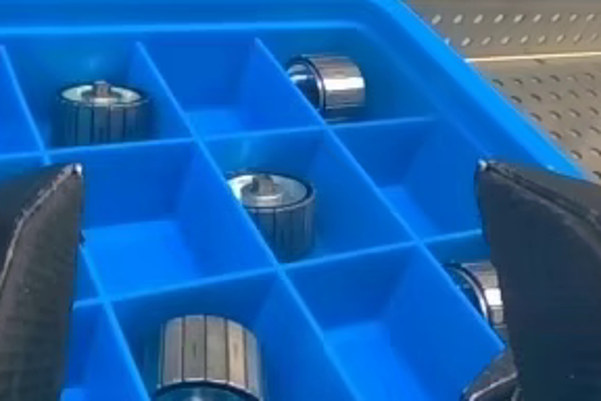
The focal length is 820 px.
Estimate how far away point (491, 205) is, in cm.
10.2
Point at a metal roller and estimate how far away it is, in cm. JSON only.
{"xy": [280, 201], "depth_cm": 26.8}
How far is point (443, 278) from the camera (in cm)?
24.5
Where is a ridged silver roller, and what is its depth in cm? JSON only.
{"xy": [205, 364], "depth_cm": 20.4}
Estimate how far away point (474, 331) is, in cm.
23.5
